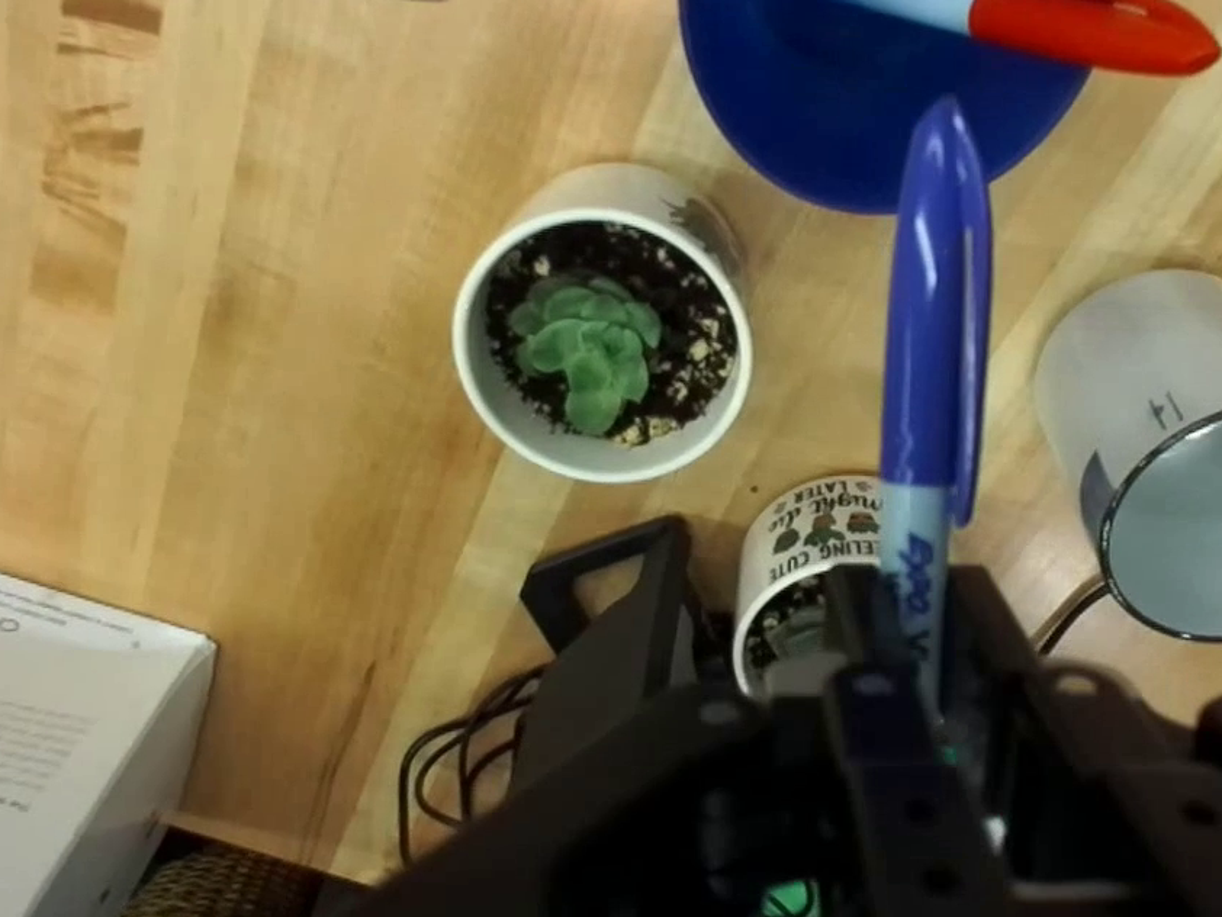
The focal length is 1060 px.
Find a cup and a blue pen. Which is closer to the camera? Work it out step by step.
Cup: pixel (813, 129), depth ≈ 22.9 cm
Blue pen: pixel (933, 328), depth ≈ 14.4 cm
Depths: 14.4 < 22.9
Closer: blue pen
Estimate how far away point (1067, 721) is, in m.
0.120
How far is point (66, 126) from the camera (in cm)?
30.8
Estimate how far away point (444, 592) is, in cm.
39.8
